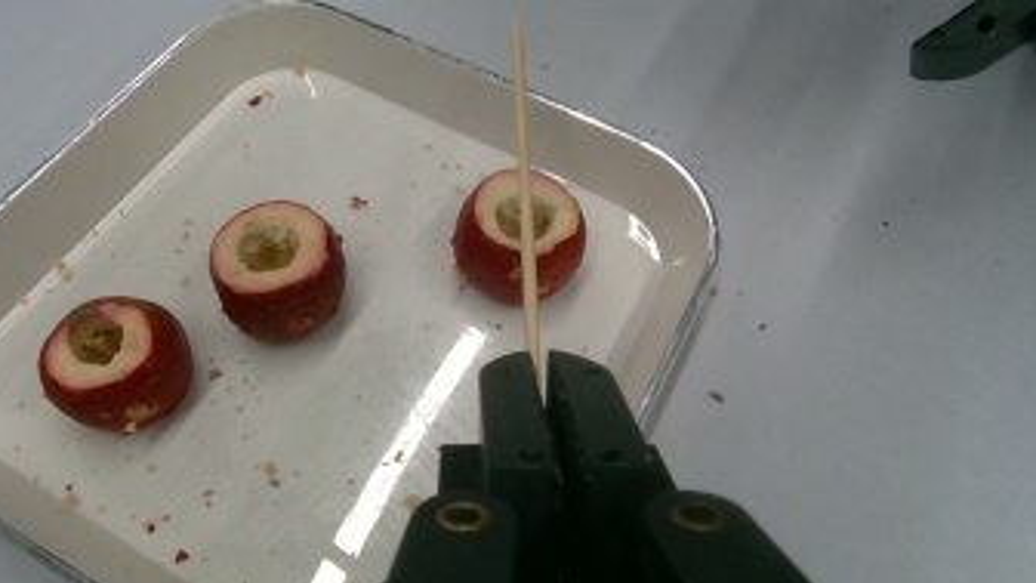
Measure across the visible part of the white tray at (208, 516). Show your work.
True size ~ 15.0 cm
Edge pixels: (56, 562), (403, 41)
Apparent size = sqrt((403 - 56)**2 + (562 - 41)**2) = 626 px
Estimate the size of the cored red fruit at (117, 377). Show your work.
True size ~ 2.8 cm
Edge pixels: (117, 297), (117, 430)
Apparent size = 430 - 297 = 133 px
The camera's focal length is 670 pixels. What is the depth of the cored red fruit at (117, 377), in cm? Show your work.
Distance from the camera = focal length * true size / apparent size = 670 * 2.8 / 133 = 14.1 cm
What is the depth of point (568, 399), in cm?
8.7
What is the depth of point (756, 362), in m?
0.165
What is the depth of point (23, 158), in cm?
18.2
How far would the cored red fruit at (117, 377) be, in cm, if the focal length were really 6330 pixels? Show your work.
Distance from the camera = focal length * true size / apparent size = 6330 * 2.8 / 133 = 133.3 cm
